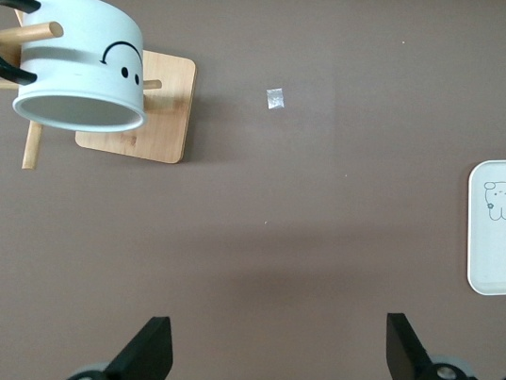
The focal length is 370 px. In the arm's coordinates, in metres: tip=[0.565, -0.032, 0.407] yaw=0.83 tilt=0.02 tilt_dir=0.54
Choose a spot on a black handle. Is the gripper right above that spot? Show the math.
Black handle: at (15, 74)
Going straight down, the gripper lands at: (292, 200)
Gap right in the picture: about -0.190 m
Gap up in the picture: about 0.134 m
Picture right, in the arm's axes = (cos(yaw), sin(yaw)) = (cos(0.83), sin(0.83)) = (0.675, 0.738)
Picture up, in the arm's axes = (-sin(yaw), cos(yaw)) = (-0.738, 0.675)
Move = gap right * picture right + gap up * picture up = -0.190 * (0.675, 0.738) + 0.134 * (-0.738, 0.675) = (-0.227, -0.050) m
Target = tip + move = (0.565, -0.032) + (-0.227, -0.050) = (0.338, -0.082) m
Length of the move = sqrt((-0.227)^2 + (-0.050)^2) = 0.232 m
Lined up (within 0.02 m)? 0.232 >= 0.02, so no
